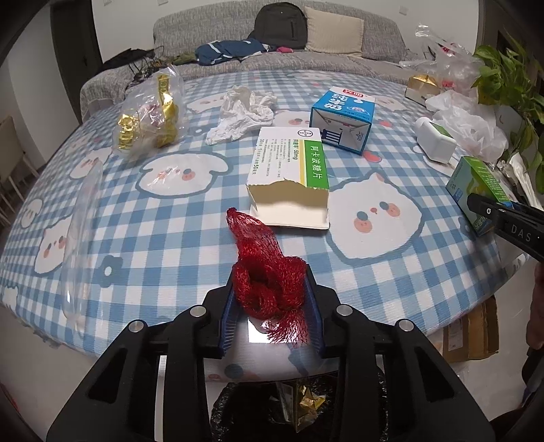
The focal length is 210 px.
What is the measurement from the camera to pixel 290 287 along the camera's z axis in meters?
0.104

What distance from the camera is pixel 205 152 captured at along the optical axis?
21.3 cm

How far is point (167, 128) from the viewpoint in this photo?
0.210 m

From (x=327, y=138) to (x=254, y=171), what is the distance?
10.7 centimetres

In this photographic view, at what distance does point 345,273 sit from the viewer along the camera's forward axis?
0.425 ft

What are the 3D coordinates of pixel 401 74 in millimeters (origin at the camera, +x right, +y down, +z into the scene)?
(792, -902, 834)

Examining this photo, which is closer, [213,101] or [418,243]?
[418,243]

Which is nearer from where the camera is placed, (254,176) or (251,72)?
(254,176)

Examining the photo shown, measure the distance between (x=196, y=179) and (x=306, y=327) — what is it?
15.7 centimetres

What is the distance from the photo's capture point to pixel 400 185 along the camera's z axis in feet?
0.585

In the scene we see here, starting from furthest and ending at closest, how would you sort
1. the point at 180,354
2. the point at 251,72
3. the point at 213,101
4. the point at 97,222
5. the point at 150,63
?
the point at 150,63
the point at 251,72
the point at 213,101
the point at 97,222
the point at 180,354

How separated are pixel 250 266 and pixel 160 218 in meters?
0.100

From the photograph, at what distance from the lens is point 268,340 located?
107mm

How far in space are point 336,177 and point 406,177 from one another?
8.6cm

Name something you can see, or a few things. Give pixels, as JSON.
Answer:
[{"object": "red mesh bag", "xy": [268, 272]}]

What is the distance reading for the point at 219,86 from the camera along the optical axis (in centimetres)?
36.9

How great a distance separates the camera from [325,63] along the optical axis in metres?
0.749

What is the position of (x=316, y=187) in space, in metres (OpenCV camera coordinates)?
(0.033, -0.026, 0.145)
